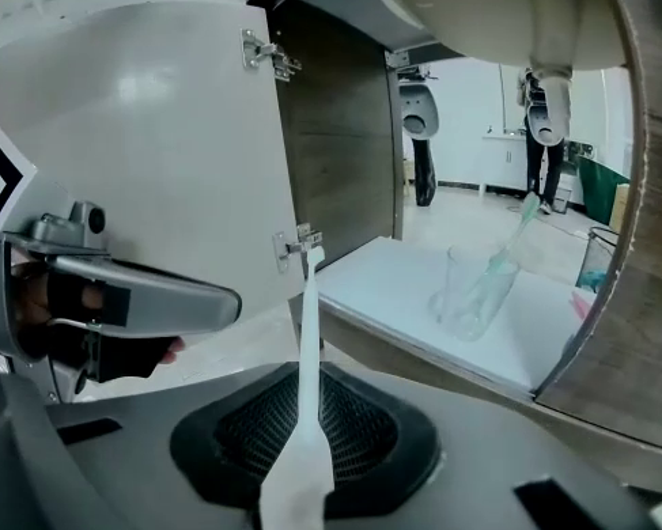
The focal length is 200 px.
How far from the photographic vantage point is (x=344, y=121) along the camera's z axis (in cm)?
36.3

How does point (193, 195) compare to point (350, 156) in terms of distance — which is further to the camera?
point (350, 156)

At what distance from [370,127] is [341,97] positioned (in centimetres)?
11.1

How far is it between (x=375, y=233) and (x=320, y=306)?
11.75 inches

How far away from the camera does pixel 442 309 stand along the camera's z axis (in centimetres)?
26.3

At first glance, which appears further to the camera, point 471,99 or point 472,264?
point 471,99

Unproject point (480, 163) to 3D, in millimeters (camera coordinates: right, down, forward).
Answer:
(2262, -1483, 2577)

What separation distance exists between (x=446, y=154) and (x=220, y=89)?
3672 millimetres

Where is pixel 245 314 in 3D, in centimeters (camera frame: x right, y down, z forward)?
(-12.7, 7.5, 28.6)

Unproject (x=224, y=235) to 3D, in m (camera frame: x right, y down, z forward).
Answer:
(-0.132, -0.037, 0.235)

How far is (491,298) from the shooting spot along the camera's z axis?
23.3 cm

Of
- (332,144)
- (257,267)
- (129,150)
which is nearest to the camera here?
(129,150)

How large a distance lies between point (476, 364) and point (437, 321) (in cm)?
7.9

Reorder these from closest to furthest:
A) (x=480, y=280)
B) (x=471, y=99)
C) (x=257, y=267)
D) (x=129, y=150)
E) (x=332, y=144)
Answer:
(x=129, y=150)
(x=480, y=280)
(x=257, y=267)
(x=332, y=144)
(x=471, y=99)

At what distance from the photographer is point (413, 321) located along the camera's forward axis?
0.270 meters

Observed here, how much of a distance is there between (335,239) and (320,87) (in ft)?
0.964

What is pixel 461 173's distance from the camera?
9.236 ft

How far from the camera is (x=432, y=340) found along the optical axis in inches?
9.37

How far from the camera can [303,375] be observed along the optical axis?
10.2cm

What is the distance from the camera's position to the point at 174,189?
0.177 meters

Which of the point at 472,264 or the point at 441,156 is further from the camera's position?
the point at 441,156

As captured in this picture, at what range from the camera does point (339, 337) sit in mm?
325

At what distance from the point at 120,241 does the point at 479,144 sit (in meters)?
3.793
